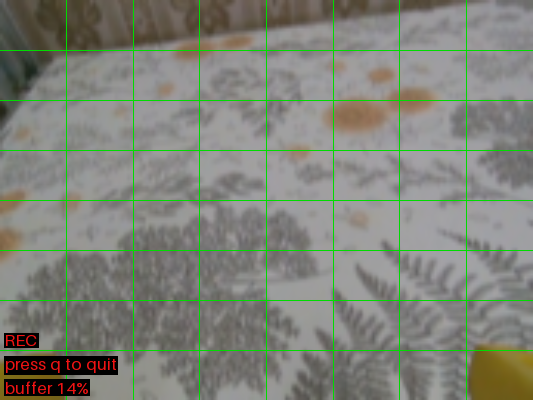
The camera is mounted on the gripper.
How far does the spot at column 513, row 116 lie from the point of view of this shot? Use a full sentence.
The distance from the camera to the spot at column 513, row 116 is 259 mm.
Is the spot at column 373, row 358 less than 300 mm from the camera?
yes
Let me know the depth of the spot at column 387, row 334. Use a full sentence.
The camera's distance to the spot at column 387, row 334 comes out to 169 mm.
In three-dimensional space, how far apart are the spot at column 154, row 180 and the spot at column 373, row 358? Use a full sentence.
In the real scene, the spot at column 154, row 180 and the spot at column 373, row 358 are separated by 167 mm, point to point.
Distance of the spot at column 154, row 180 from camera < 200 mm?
no
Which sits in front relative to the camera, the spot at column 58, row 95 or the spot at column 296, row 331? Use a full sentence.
In the depth comparison of the spot at column 58, row 95 and the spot at column 296, row 331, the closer one is the spot at column 296, row 331.
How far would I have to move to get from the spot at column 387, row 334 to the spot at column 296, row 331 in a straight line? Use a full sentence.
The spot at column 387, row 334 and the spot at column 296, row 331 are 38 mm apart.
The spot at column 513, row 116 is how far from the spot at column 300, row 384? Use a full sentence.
distance from the spot at column 300, row 384 to the spot at column 513, row 116 is roughly 215 mm
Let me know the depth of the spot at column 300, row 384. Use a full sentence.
The spot at column 300, row 384 appears at a camera distance of 158 mm.
